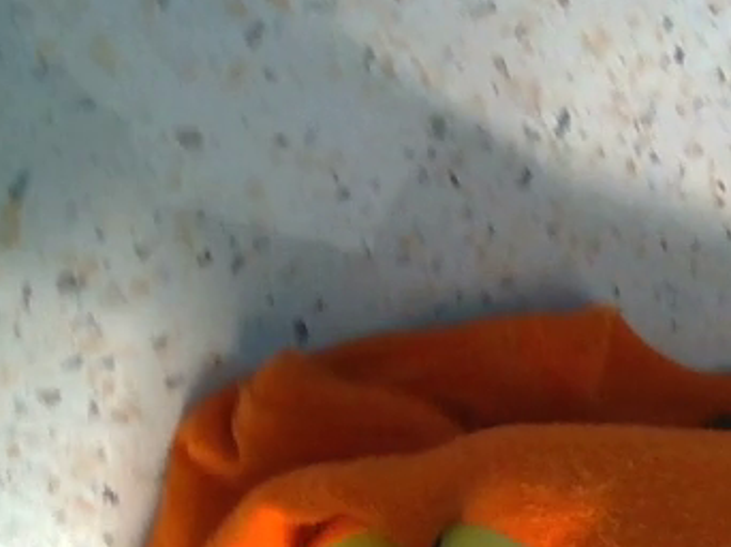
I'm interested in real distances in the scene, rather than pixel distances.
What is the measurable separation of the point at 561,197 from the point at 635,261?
0.097ft

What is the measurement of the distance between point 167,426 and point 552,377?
72 millimetres

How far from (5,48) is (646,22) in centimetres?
10.4

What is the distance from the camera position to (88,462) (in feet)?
0.388

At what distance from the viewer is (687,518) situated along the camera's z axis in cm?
14.1

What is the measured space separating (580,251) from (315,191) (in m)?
0.060

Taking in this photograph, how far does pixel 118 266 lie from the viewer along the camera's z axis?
109mm

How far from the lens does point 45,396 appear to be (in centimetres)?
11.1

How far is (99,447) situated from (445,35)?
0.077 meters

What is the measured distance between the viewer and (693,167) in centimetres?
16.6

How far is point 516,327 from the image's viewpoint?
14.8 cm

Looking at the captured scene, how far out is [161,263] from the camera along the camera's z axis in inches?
4.43

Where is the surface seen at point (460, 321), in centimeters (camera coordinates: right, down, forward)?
(1.7, 0.8, 14.7)

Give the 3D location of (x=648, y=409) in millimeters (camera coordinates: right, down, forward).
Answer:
(62, 30, 179)

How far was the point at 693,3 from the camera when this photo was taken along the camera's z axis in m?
0.148

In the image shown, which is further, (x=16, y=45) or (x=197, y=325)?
(x=197, y=325)

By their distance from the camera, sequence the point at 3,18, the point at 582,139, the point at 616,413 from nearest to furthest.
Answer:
the point at 3,18 < the point at 582,139 < the point at 616,413

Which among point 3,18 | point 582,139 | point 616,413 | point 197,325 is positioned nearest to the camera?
point 3,18

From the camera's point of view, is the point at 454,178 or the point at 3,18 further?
the point at 454,178

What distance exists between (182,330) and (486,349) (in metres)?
0.055

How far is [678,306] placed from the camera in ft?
0.594

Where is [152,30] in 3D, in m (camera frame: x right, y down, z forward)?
(-0.025, -0.029, 0.100)

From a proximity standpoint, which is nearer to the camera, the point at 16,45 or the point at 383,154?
the point at 16,45
